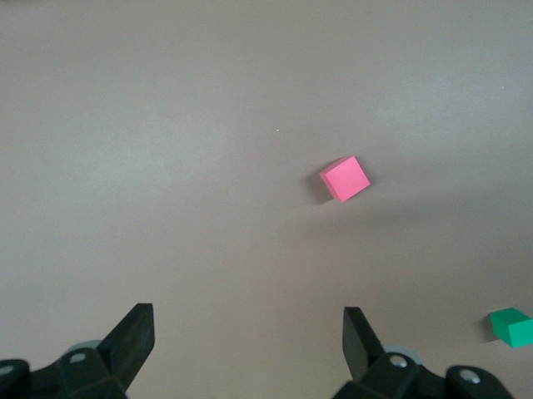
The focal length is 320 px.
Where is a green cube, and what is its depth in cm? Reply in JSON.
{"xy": [513, 327], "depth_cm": 61.2}
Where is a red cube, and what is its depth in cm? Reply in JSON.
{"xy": [345, 179], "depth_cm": 56.5}
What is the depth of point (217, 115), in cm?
60.4
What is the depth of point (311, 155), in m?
0.616
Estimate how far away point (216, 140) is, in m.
0.609
